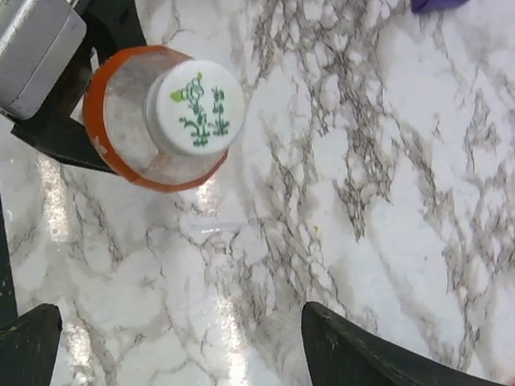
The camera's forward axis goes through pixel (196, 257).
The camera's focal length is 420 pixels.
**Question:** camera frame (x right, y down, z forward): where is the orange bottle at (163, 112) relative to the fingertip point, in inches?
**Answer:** (-0.1, -2.5, -0.9)

